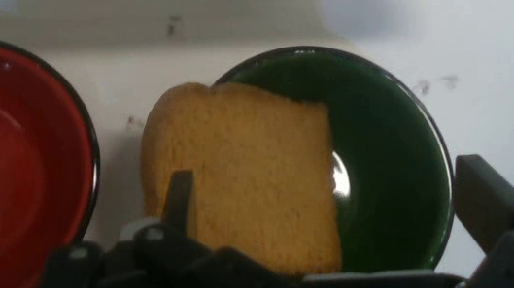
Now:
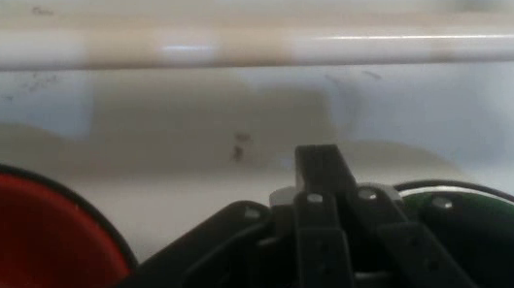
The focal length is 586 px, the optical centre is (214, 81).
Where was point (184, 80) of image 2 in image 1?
out of view
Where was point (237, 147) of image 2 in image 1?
[170, 25]
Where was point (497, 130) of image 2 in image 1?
[382, 12]
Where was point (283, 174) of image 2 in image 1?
[207, 46]
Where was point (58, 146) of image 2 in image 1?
[30, 24]
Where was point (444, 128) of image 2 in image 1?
[338, 11]
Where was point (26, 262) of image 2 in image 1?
[8, 106]
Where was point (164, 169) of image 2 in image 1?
[113, 42]
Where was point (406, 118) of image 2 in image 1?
[309, 3]
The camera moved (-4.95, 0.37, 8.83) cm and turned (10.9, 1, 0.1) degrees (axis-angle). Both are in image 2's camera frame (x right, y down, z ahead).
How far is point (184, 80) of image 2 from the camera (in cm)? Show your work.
In image 1: out of view, so can't triangulate
Depth by eye ≈ 33.0 cm
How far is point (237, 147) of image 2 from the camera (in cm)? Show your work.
In image 1: (170, 25)
Lens distortion: small
Corrected for the turn = (170, 25) rotated by (-10.9, -1, -0.1) degrees = (160, 137)
Disparity in x = 160 − 237 = -77 px
Pixels from centre = 160 − 214 = -54 px
Depth = (focal length × move right − pixels from centre × move ahead) / disparity = (586 × (-4.95) − (-54) × 8.83) / (-77) = (-2900.7 − (-476.82)) / (-77) = -2423.88 / (-77) = 31.5 cm
